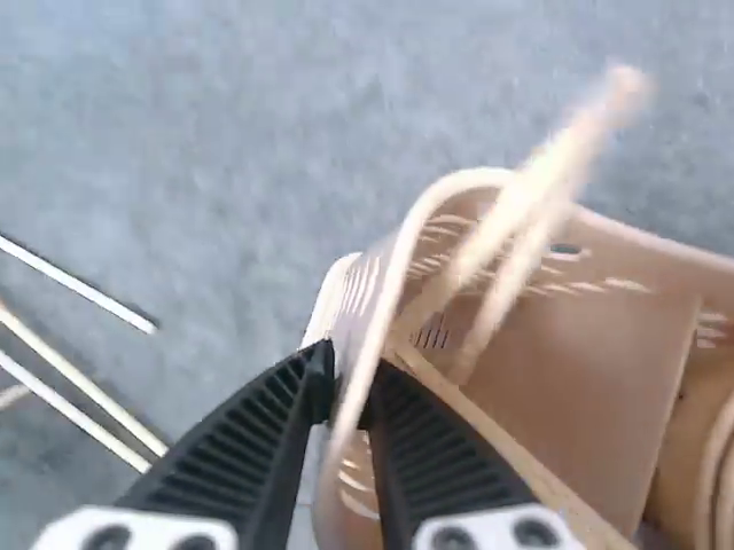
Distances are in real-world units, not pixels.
The estimated distance from point (108, 156) to point (337, 128) is 13.9 centimetres.
Measured from the camera, point (249, 238) is 29.5 centimetres away.
The depth at point (337, 128) is 30.5 centimetres.
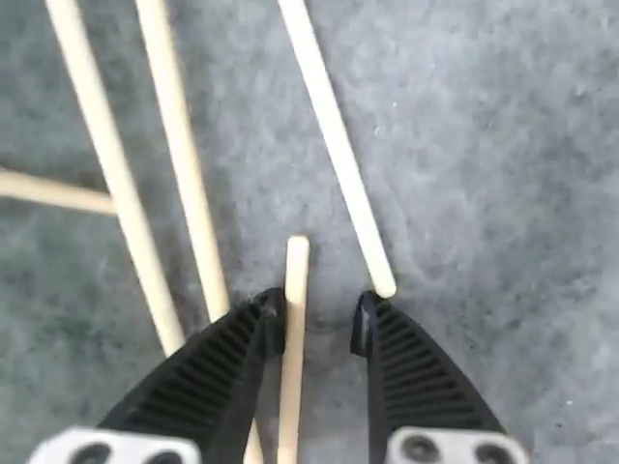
The estimated distance from point (299, 424) to point (599, 120) is 13.2 centimetres.
Measured from the camera, point (280, 165) is 12.9 centimetres away.
The depth at point (142, 65) is 12.3 centimetres.
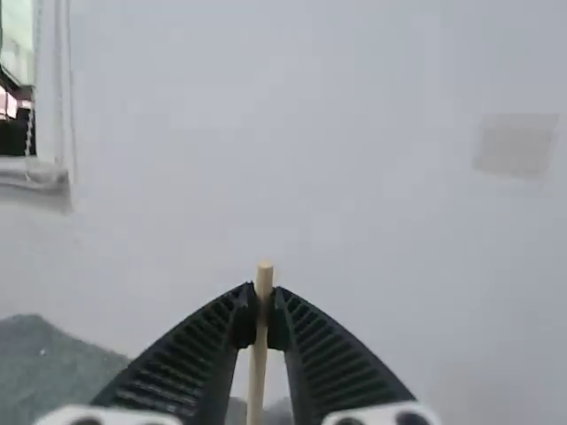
The estimated distance from point (425, 159) to point (223, 340) is 33.0 centimetres.
Measured from the camera, point (350, 371) is 8.9 centimetres away.
The depth at point (260, 105) is 44.9 centimetres.
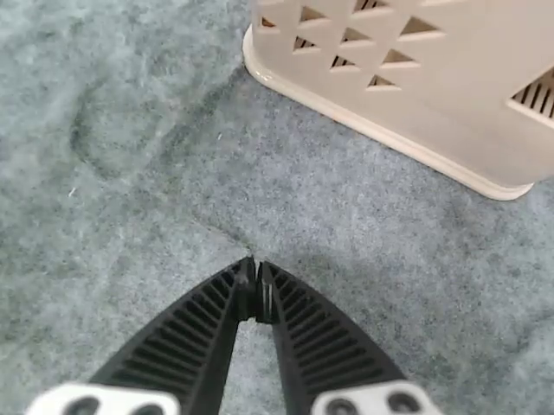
The estimated distance from point (464, 294) to point (145, 230) is 13.0 centimetres.
Measured from the camera, point (204, 368) is 8.4 centimetres away.
The depth at point (157, 61) is 17.0 centimetres.
